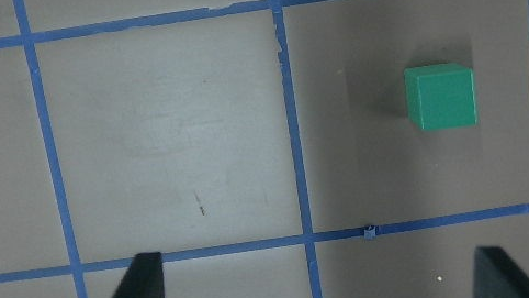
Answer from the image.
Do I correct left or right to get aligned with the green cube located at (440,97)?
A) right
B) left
A)
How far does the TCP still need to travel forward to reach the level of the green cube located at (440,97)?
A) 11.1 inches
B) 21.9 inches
A)
